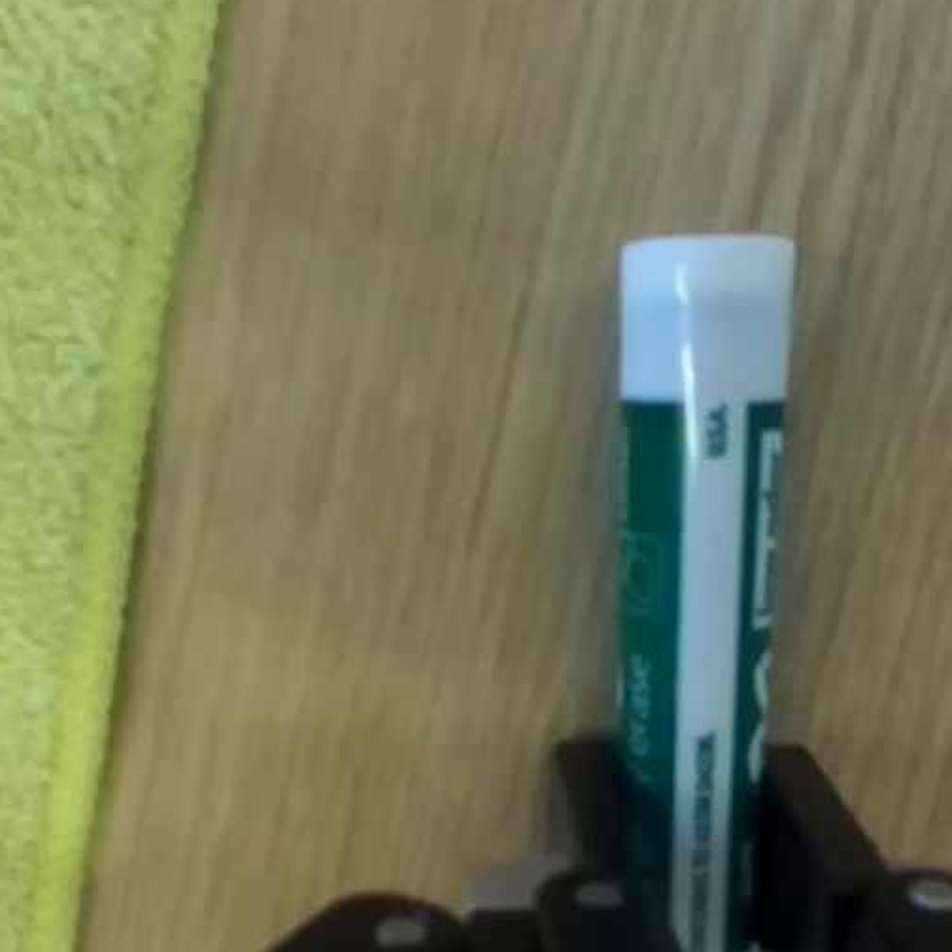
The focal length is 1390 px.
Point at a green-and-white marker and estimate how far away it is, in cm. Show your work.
Position in the image: (703, 367)
Edge pixels: (620, 620), (769, 628)
Size in the image = sqrt((769 - 620)^2 + (628 - 620)^2) = 149 px
Actual size: about 1.6 cm
Depth = focal length * actual size / size in the image = 1390 * 1.6 / 149 = 14.9 cm
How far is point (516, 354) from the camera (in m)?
0.163
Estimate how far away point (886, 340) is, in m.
0.164
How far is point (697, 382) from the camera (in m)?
0.143
